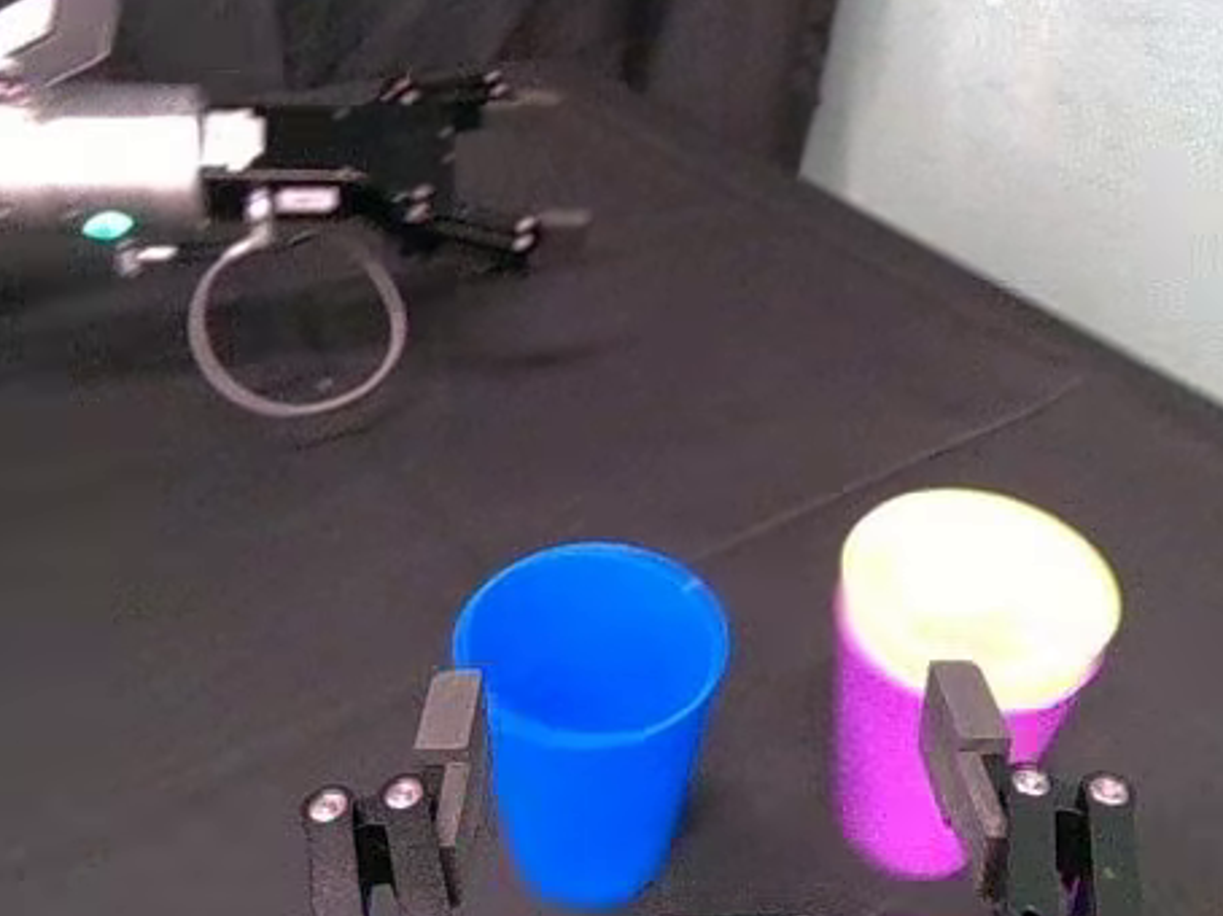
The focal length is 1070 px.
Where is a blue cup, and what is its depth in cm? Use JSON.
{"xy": [593, 642], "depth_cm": 29.0}
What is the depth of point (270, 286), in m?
0.56
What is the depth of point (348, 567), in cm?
38.7
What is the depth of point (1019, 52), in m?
0.85
